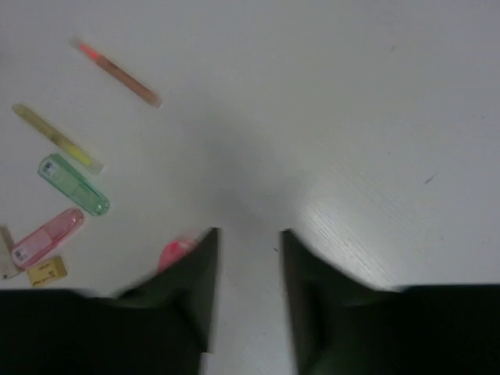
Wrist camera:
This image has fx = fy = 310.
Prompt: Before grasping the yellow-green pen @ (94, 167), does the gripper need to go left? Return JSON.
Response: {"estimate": true}

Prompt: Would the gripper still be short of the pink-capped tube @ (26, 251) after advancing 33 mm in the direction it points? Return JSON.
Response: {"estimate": true}

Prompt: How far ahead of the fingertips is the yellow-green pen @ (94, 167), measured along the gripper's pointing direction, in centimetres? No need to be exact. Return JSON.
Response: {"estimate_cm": 15}

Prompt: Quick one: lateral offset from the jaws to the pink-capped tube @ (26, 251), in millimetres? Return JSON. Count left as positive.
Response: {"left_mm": 235}

